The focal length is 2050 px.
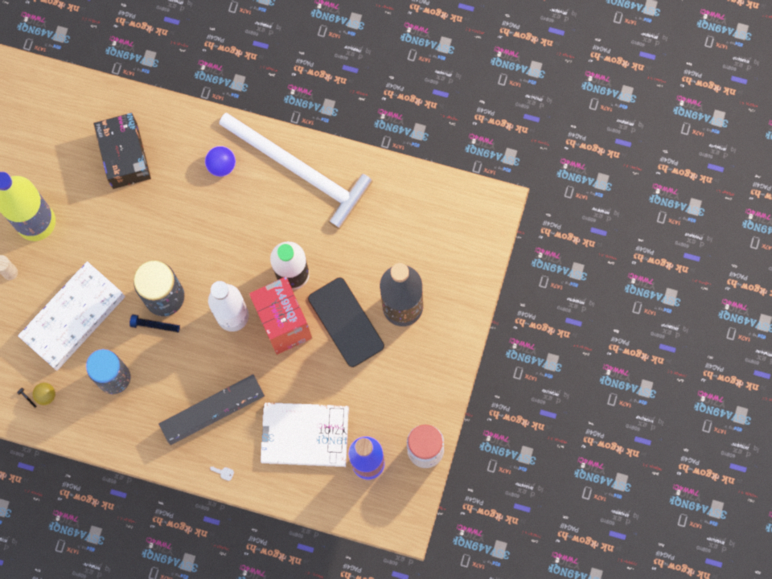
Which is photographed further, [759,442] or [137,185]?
[759,442]

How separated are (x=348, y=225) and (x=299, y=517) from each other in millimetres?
553

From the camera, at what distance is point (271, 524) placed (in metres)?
4.331

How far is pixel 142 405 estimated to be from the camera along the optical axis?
12.372ft

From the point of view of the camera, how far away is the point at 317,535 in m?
4.324

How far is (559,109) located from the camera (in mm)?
4504

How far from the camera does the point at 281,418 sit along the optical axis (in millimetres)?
3739

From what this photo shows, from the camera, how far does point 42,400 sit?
374.1 centimetres

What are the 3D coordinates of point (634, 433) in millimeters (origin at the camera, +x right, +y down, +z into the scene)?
(528, 305, 4351)

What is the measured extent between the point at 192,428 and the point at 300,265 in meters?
0.356

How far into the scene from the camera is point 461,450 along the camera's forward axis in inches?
171.37

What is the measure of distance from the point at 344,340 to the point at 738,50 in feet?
4.243

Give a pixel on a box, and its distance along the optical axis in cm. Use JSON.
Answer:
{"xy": [121, 150], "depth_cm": 380.0}

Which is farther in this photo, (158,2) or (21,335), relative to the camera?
(158,2)

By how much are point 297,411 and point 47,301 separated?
51.8 cm

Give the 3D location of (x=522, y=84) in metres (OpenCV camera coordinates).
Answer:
(0.301, -0.454, 4.518)

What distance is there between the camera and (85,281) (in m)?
3.784
